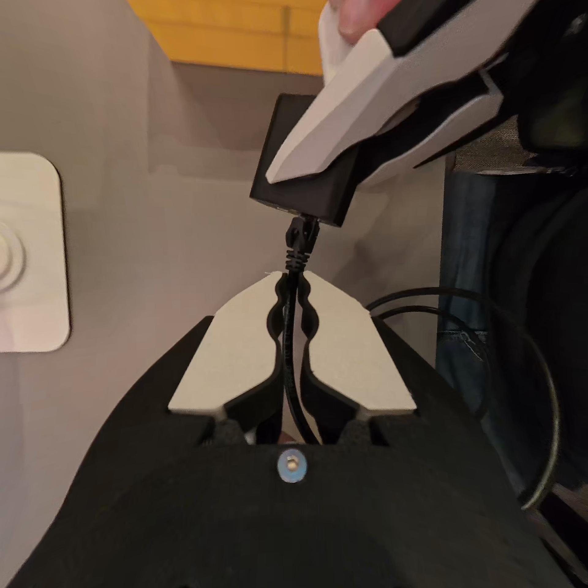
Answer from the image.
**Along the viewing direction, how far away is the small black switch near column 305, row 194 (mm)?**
116 mm

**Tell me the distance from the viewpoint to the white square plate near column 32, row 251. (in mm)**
287 mm

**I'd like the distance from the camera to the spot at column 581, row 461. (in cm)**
27.7 cm

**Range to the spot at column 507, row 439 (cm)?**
30.3 cm

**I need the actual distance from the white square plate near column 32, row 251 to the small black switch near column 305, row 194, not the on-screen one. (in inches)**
14.0 in

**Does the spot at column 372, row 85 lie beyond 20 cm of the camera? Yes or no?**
no

